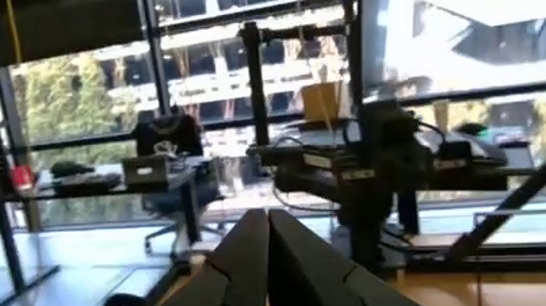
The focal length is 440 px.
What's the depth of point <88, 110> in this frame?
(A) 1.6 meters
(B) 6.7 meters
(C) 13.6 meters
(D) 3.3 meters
D
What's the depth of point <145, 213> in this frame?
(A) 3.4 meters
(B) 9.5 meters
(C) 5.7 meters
A
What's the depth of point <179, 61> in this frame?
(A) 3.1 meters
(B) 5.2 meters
A
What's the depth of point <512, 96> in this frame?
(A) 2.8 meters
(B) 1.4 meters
A
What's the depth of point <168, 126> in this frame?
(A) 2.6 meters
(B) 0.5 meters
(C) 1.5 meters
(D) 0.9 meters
A
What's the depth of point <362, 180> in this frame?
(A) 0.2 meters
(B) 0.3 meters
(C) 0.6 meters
C
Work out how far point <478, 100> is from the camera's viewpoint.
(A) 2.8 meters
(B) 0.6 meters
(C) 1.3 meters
A
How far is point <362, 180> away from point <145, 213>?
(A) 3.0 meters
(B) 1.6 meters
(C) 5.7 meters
A
